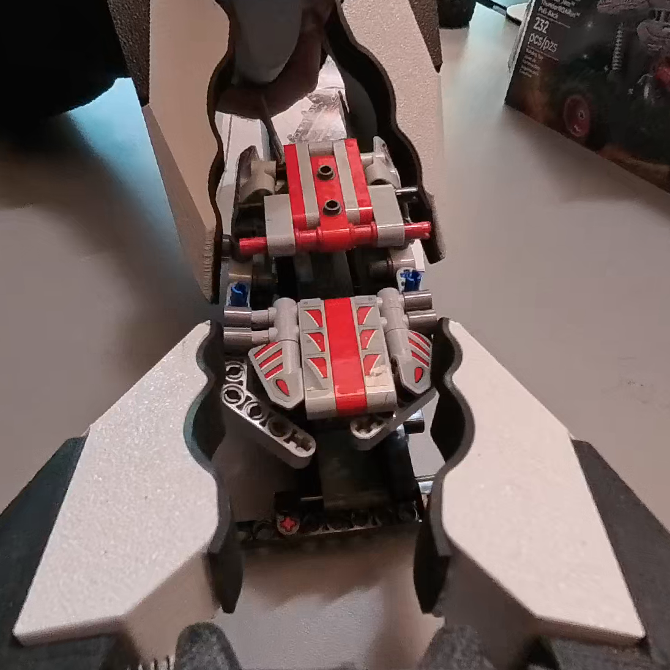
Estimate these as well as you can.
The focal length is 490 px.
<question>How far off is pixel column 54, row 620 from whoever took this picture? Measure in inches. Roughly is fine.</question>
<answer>Roughly 2 in</answer>
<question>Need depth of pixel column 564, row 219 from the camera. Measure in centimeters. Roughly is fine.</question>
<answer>Roughly 31 cm</answer>
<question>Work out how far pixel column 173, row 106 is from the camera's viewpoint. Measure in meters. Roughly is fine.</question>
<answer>Roughly 0.16 m</answer>
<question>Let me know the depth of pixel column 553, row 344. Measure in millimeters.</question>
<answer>Roughly 239 mm</answer>
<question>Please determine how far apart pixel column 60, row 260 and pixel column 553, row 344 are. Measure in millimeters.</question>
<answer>Roughly 255 mm</answer>
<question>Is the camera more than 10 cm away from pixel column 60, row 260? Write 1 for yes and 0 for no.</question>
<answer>1</answer>
